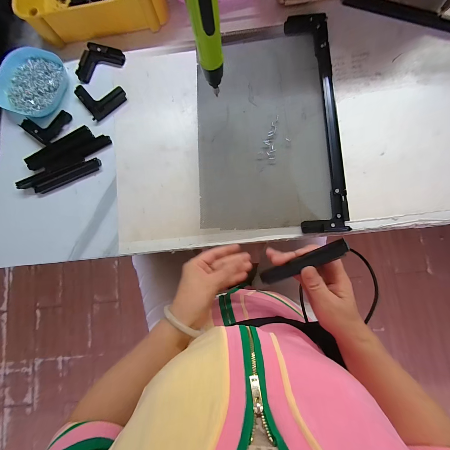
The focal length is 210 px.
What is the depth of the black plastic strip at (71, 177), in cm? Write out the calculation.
Opposite edges: (34, 190), (100, 161)
Real span ≈ 13.1 cm
Span in the image = √((100 − 34)² + (190 − 161)²) = 72 px
Depth = focal length × real span ÷ span in the image = 210 × 13.1 ÷ 72 = 38.2 cm
